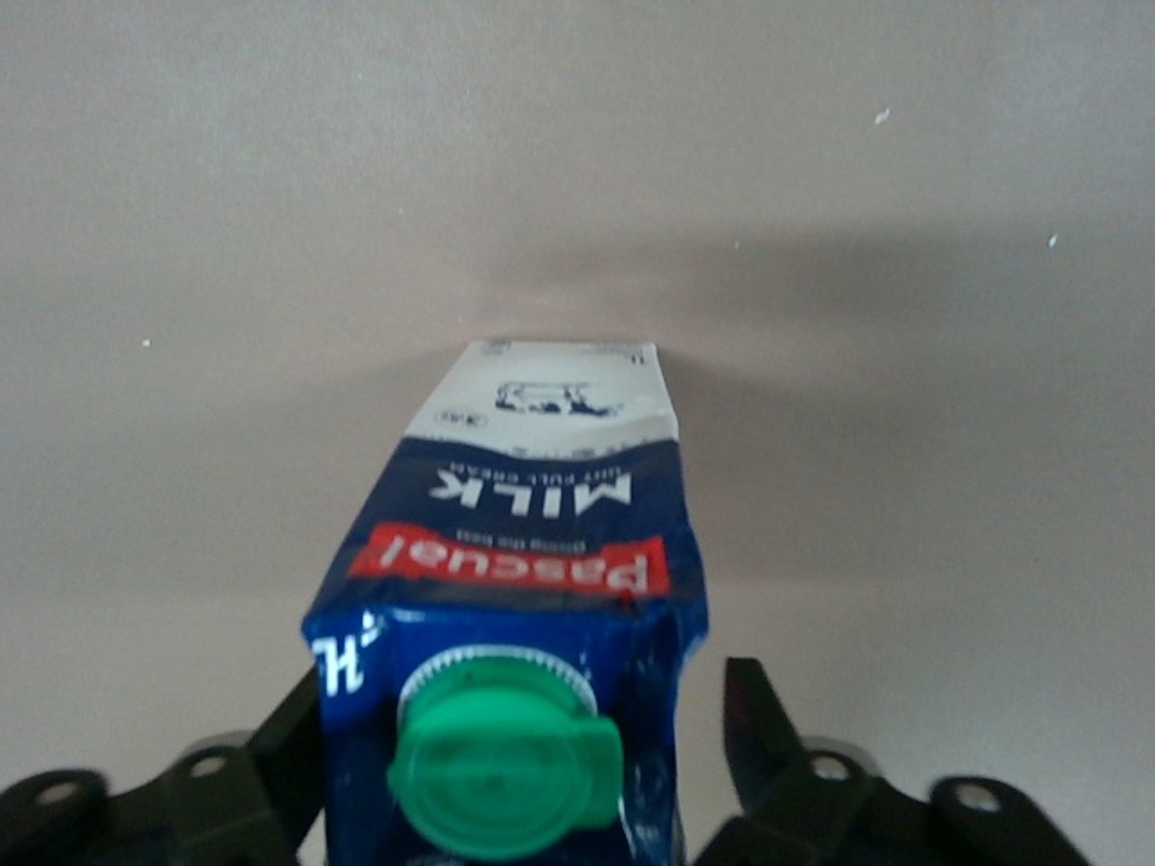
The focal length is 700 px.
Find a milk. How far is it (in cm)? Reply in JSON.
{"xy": [526, 543], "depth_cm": 13.3}
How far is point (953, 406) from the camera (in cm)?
29.0
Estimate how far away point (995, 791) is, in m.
0.098
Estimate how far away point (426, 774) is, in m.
0.104
